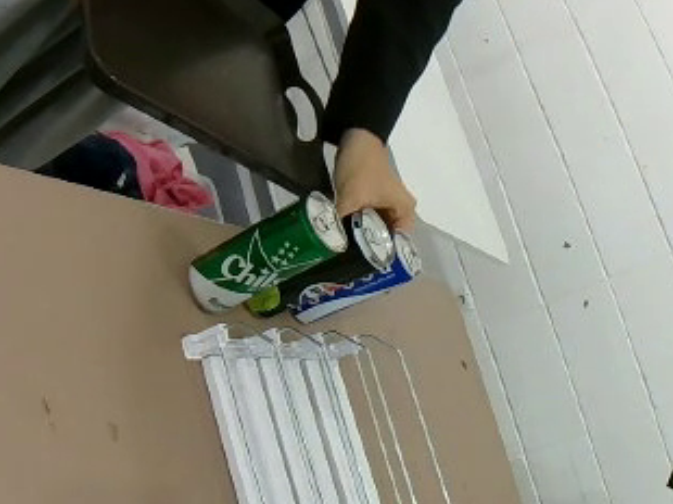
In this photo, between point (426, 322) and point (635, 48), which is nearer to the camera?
point (426, 322)

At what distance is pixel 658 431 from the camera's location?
1.915 m

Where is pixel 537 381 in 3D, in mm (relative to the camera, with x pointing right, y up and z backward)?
(547, -350, -2089)

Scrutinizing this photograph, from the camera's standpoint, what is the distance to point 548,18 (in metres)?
2.256

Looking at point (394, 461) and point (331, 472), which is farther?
point (394, 461)

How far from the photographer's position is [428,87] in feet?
5.451

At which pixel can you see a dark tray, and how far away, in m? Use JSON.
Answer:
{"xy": [196, 42], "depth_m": 0.739}

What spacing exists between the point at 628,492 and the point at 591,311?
0.500 meters

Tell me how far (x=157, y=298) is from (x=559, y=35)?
193.8cm

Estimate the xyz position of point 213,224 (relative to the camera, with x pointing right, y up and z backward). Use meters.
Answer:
(-0.111, 0.025, -0.708)

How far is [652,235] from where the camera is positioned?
201.0 cm

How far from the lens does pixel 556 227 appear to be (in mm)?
2134

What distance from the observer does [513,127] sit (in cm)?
224.3

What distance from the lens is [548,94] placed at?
7.263 ft

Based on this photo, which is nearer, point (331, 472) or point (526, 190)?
point (331, 472)

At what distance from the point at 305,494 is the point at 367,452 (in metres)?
0.151

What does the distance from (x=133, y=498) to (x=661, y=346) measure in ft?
5.787

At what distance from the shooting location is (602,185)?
2097mm
